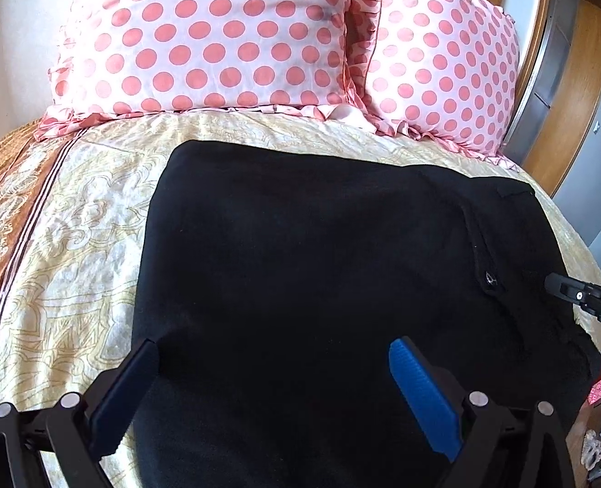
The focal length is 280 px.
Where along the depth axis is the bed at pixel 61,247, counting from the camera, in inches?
5.7 in.
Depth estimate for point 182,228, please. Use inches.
5.2 in.
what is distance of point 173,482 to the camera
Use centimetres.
6.8 cm.
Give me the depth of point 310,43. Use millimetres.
326 mm.
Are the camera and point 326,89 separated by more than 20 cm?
Yes.
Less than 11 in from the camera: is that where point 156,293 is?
Yes.
